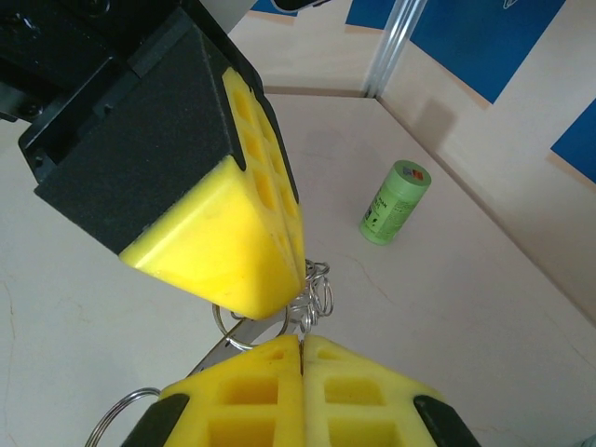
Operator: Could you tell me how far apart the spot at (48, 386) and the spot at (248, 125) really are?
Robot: 11.8 inches
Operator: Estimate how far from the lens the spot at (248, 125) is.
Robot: 3.7 inches
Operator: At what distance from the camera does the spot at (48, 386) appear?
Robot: 11.0 inches
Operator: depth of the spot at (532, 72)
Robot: 22.1 inches
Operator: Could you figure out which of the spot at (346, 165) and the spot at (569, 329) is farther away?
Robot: the spot at (346, 165)
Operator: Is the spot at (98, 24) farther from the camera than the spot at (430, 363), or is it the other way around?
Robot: the spot at (430, 363)
